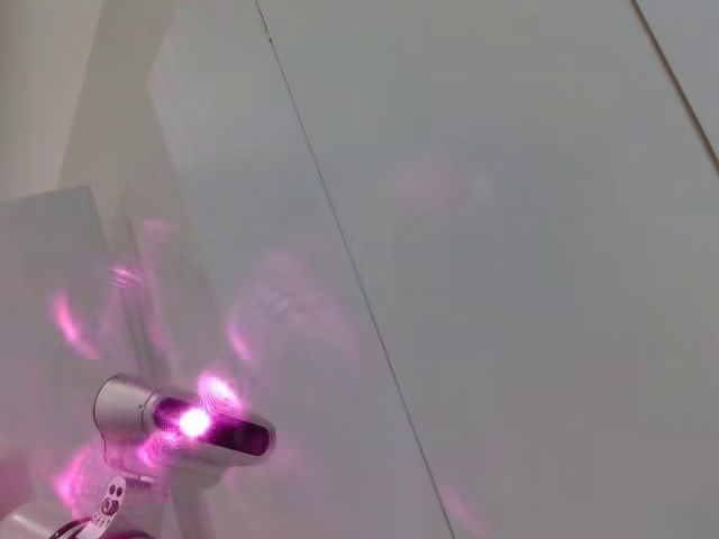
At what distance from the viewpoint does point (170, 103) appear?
3.533ft

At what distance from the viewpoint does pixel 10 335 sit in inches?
54.11

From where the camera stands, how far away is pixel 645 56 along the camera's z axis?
431mm

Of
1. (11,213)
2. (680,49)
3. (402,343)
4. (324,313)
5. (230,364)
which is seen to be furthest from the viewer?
(11,213)

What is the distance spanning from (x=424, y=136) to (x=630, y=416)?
0.287m

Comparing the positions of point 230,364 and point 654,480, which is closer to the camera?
point 654,480

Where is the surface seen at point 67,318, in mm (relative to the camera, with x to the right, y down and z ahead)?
(-615, 94, 1411)

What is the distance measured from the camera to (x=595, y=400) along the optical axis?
19.75 inches

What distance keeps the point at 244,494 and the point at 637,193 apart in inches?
33.64

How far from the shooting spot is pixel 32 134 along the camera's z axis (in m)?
1.962

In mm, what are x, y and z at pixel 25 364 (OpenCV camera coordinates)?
(-680, 183, 1367)

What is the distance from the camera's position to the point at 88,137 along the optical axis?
1.519 metres

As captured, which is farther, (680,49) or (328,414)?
(328,414)

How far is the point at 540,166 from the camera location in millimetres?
509

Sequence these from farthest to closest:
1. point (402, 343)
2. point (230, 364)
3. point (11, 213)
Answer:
1. point (11, 213)
2. point (230, 364)
3. point (402, 343)

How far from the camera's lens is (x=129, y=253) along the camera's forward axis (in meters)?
1.406

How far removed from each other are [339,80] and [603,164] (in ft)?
1.046

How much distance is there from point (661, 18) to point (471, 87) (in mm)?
163

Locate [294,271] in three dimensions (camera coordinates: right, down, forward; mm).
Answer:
(-89, -2, 835)

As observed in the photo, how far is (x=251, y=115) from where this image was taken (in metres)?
0.862

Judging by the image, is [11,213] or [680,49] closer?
[680,49]

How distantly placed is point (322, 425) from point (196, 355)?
1.378 feet

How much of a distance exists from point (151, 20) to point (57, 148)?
2.627ft
